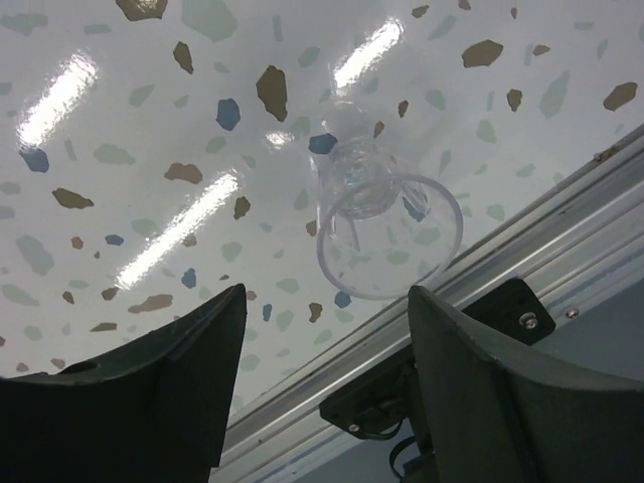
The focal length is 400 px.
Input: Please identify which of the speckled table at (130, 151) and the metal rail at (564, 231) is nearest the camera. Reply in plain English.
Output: The nearer one is the speckled table.
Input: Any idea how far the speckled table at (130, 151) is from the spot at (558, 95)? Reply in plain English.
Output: ~0.234 metres
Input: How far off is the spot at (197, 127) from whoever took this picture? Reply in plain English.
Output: 0.201 metres from the camera.
